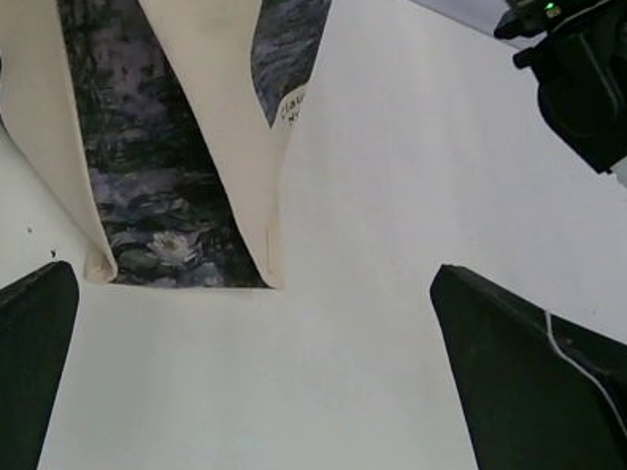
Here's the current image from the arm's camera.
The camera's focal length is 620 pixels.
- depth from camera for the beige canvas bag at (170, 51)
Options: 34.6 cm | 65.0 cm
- 34.6 cm
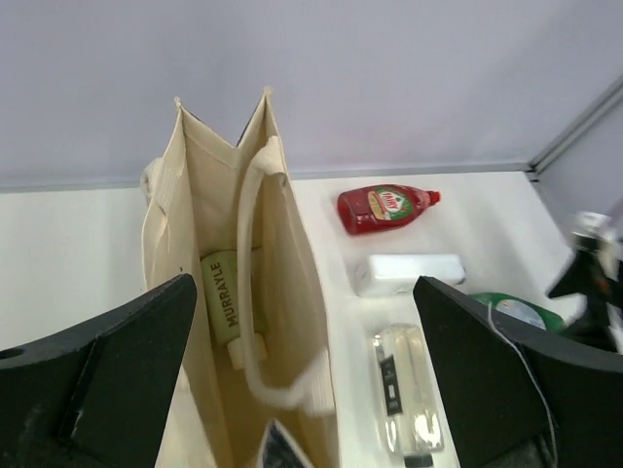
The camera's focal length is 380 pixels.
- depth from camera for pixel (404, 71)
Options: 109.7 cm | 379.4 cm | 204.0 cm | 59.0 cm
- 59.0 cm
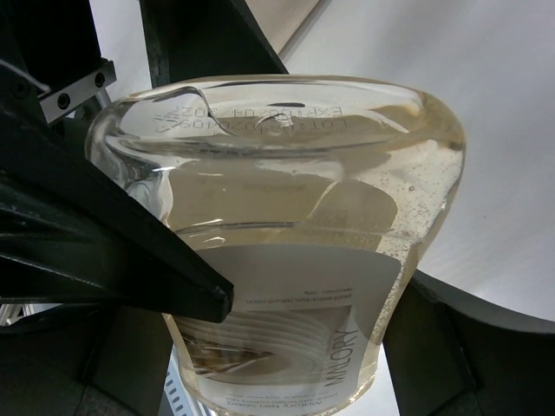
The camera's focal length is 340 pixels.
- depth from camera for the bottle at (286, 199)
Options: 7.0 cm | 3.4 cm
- 7.0 cm
